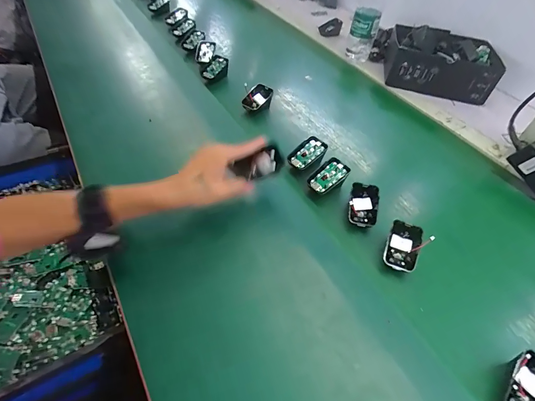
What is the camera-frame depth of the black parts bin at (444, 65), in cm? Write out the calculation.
Edges: (385, 48), (503, 75)
Real size parallel to the image plane ≈ 29.7 cm
Size in the image = √((503 − 385)² + (75 − 48)²) = 121 px
Focal length ≈ 320 px
Depth = focal length × real size ÷ size in the image = 320 × 29.7 ÷ 121 = 78.5 cm
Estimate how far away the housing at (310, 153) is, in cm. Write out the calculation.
Edges: (291, 166), (322, 141)
Real size parallel to the image plane ≈ 7.0 cm
Size in the image = √((322 − 291)² + (166 − 141)²) = 40 px
Depth = focal length × real size ÷ size in the image = 320 × 7.0 ÷ 40 = 56.0 cm
